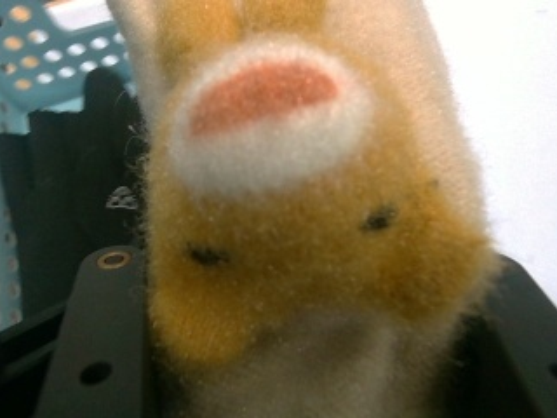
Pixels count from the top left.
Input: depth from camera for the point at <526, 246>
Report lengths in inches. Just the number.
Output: 9.1
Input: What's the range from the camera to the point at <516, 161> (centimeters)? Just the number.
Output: 24.7
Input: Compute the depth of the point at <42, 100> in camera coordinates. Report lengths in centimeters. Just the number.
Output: 25.5
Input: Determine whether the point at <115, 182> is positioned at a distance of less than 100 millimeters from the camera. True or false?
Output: False.
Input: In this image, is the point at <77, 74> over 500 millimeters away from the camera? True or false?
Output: False.
